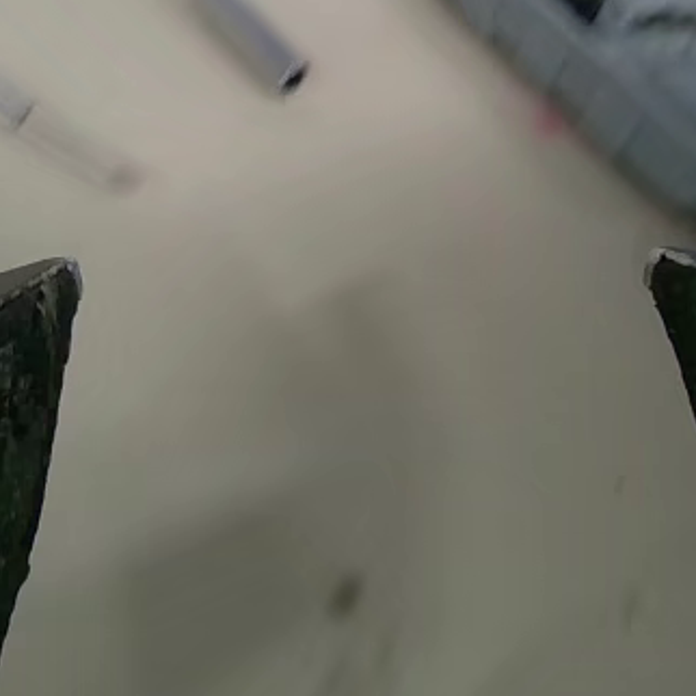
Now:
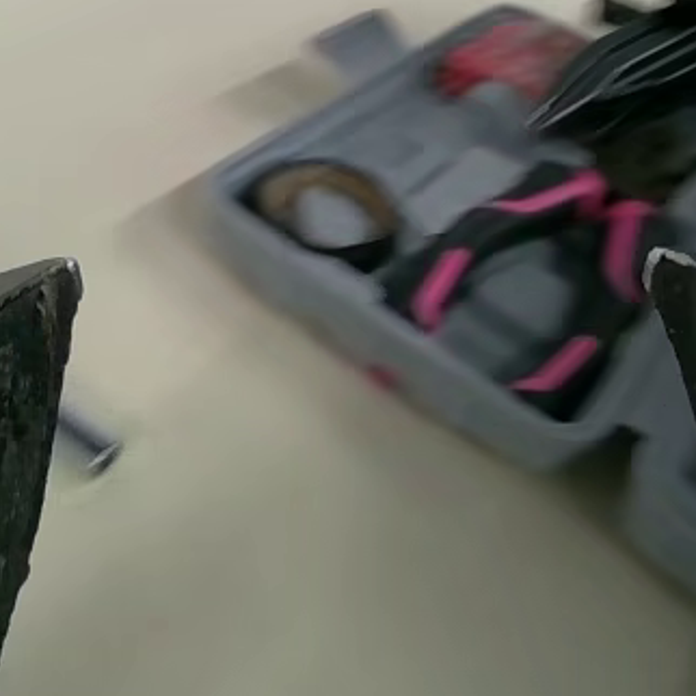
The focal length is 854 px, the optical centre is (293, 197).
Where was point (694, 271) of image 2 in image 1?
on the gripper
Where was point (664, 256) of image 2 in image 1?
on the gripper
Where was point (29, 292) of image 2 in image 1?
on the gripper
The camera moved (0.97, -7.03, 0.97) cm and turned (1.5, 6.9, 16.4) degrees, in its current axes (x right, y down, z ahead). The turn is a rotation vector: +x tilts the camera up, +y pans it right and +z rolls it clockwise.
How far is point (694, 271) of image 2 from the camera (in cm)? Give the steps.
In image 1: it moves with the camera, so can't triangulate
Depth: about 8.8 cm
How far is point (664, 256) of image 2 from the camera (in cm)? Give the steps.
In image 1: it moves with the camera, so can't triangulate
Depth: about 9.6 cm
